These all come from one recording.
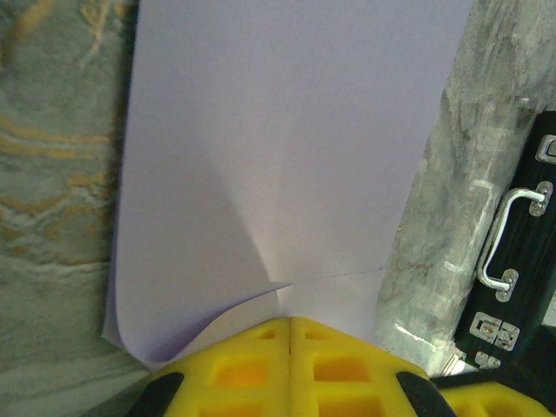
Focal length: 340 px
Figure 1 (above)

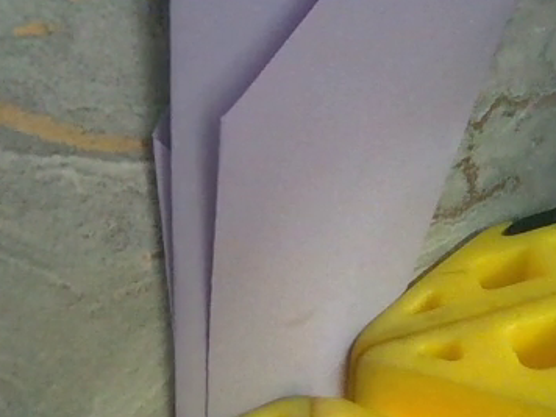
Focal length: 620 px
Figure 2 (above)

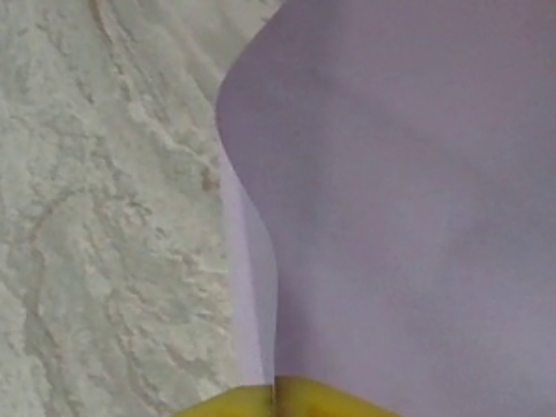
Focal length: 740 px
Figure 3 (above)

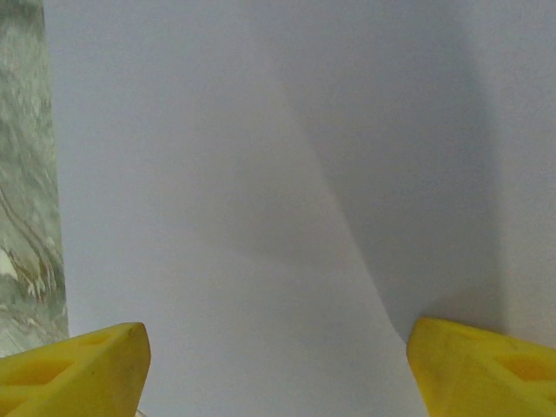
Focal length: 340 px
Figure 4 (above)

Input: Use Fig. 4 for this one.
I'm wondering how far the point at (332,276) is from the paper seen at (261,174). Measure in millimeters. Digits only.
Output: 38
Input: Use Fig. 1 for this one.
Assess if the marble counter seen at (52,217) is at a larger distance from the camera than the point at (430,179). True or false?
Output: false
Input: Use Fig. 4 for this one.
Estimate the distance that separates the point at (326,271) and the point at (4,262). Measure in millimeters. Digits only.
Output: 203
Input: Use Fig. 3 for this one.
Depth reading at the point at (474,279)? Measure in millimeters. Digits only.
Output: 119
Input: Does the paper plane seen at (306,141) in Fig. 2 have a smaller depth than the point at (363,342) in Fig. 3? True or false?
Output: true
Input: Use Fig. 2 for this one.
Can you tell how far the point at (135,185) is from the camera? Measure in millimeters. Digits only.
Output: 68
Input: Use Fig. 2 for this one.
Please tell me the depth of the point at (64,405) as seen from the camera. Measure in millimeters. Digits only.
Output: 68
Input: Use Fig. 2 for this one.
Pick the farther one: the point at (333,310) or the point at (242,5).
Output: point at (333,310)
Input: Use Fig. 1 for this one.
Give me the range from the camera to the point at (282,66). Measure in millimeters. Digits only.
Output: 64
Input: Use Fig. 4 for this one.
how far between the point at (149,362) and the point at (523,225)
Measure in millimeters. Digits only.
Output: 100
